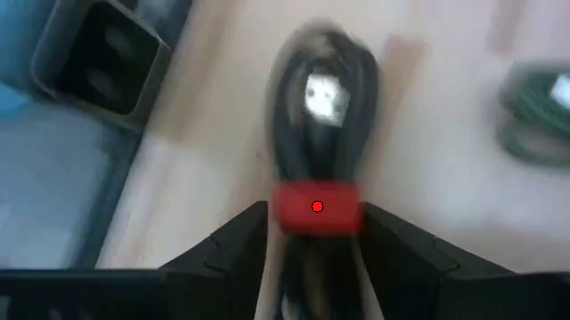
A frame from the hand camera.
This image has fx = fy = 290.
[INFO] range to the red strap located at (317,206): 8.9 centimeters
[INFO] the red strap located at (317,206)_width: 1.7 centimeters
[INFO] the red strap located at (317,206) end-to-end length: 2.7 centimeters
